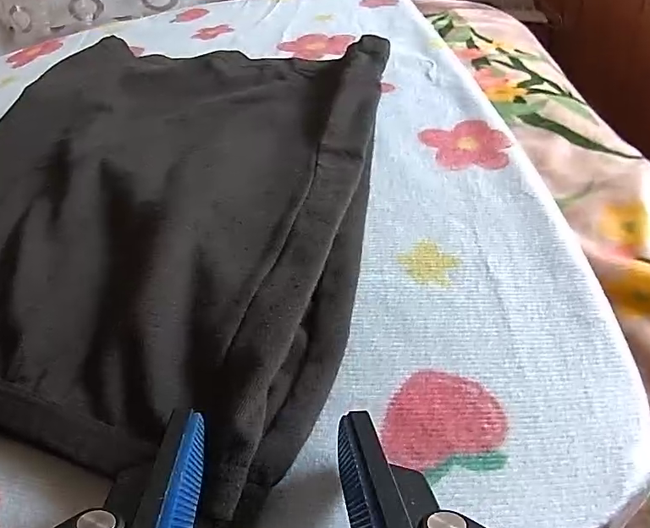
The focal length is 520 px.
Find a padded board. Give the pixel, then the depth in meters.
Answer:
(486, 258), 0.208 meters

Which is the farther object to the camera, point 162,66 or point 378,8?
point 378,8

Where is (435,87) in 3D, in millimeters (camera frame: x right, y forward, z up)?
(71, 317, 111)

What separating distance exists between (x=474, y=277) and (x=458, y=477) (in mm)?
84

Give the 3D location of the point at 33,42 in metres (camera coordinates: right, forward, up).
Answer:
(-1.304, 2.020, 1.049)

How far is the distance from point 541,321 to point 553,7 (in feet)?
6.92

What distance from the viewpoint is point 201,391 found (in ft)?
0.51

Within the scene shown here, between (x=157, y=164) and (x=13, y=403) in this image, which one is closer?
(x=13, y=403)

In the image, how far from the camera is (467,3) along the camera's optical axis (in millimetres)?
1403

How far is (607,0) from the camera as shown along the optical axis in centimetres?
141.1

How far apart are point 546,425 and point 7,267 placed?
22.0 cm

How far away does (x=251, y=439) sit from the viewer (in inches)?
5.56

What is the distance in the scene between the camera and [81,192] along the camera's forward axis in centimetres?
23.4

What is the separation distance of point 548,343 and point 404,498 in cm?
11.0

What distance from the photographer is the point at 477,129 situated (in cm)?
28.0

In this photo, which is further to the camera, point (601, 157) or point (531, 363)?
point (601, 157)

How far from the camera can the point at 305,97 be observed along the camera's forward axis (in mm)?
288

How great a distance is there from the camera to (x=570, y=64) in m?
1.78
